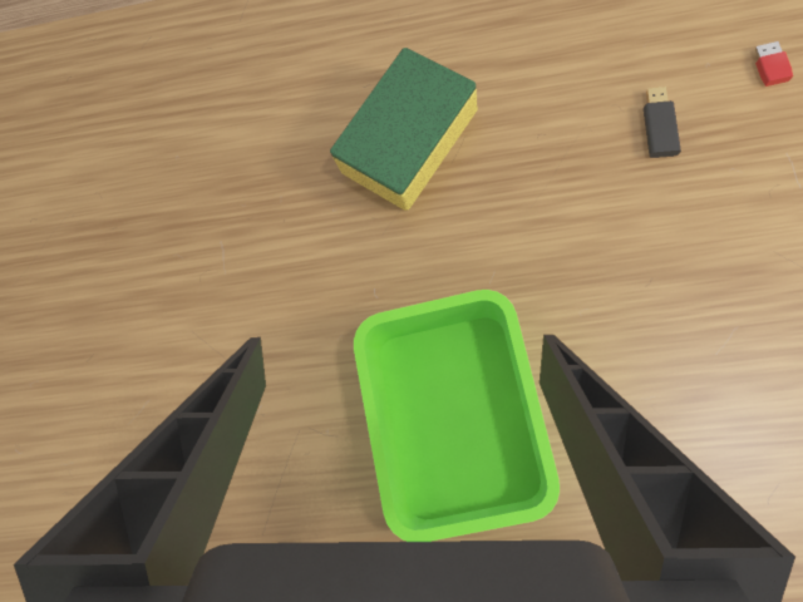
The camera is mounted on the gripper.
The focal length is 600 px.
distance from camera to the sponge at (405, 127):
39.8 centimeters
lateral and vertical end effector move to the bin at (454, 418):
Right 3.4 centimeters and down 12.6 centimeters
range to the plug at (660, 124) from gripper tips:
30.4 centimeters
required TCP move to reach the plug at (773, 64):
Right 24.6 centimeters, up 7.9 centimeters and forward 26.2 centimeters
